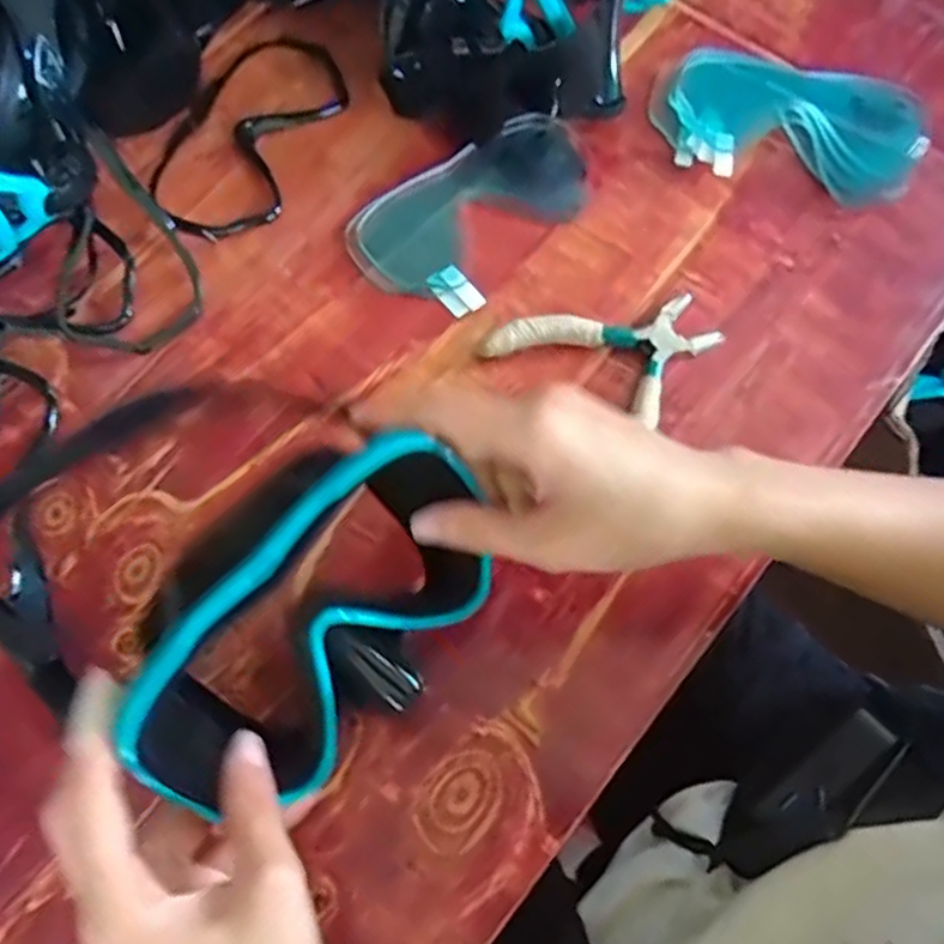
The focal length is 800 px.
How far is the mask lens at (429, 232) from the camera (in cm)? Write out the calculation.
Edge pixels: (371, 282), (583, 158)
Physical size ≈ 14.7 cm
Apparent size = √((583 - 371)² + (282 - 158)²) = 246 px
Depth = focal length × physical size / apparent size = 800 × 14.7 / 246 = 47.8 cm
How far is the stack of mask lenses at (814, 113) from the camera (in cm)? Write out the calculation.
Edge pixels: (652, 93), (923, 157)
Physical size ≈ 17.6 cm
Apparent size = √((923 - 652)² + (157 - 93)²) = 278 px
Depth = focal length × physical size / apparent size = 800 × 17.6 / 278 = 50.6 cm
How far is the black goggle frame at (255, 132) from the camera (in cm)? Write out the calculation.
Edge pixels: (309, 41), (188, 234)
Physical size ≈ 14.0 cm
Apparent size = √((309 - 188)² + (234 - 41)²) = 228 px
Depth = focal length × physical size / apparent size = 800 × 14.0 / 228 = 49.1 cm
